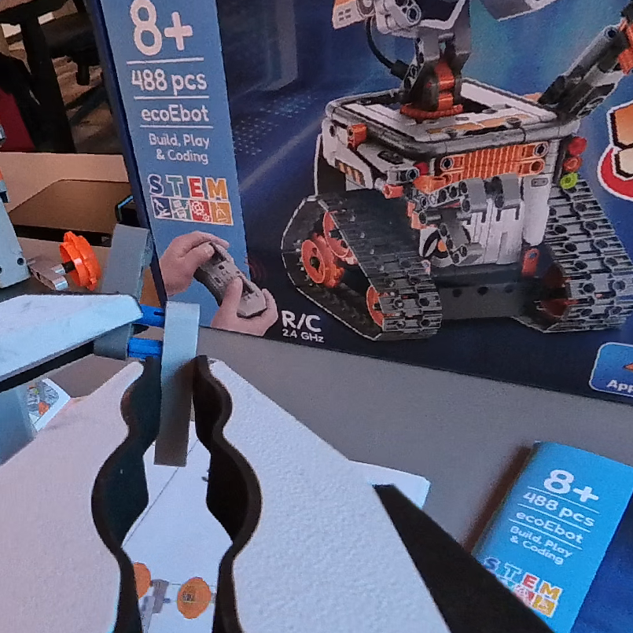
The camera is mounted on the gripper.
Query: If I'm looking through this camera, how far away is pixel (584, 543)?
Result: 23.2 cm
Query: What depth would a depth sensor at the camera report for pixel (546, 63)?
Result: 24.3 cm
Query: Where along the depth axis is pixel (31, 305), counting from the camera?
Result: 13.2 cm
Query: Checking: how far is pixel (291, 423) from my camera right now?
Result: 11.0 cm
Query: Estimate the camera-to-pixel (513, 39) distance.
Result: 24.3 cm
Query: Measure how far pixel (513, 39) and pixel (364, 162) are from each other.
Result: 6.5 cm
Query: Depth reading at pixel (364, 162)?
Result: 28.2 cm
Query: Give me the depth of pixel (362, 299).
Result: 31.8 cm
